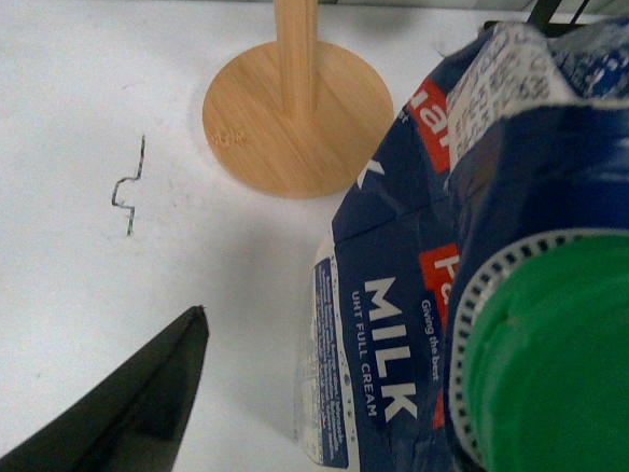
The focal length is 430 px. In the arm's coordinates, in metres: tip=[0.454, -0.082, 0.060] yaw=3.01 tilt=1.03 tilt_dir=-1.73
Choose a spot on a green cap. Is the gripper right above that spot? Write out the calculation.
Green cap: pixel (567, 364)
Where the gripper would land: (347, 340)
Gap right in the image: about 0.009 m
Gap up in the image: about -0.024 m
Image right, in the arm's axes = (cos(yaw), sin(yaw)) = (cos(3.01), sin(3.01)) = (-0.991, 0.131)
Image up, in the arm's axes = (-sin(yaw), cos(yaw)) = (-0.131, -0.991)
Move = gap right * image right + gap up * image up = 0.009 * (-0.991, 0.131) + (-0.024) * (-0.131, -0.991) = (-0.006, 0.025) m
Target = tip + move = (0.454, -0.082) + (-0.006, 0.025) = (0.448, -0.057) m
Length of the move = sqrt((-0.006)^2 + 0.025^2) = 0.026 m
Lined up (within 0.02 m)? 0.026 >= 0.02, so no
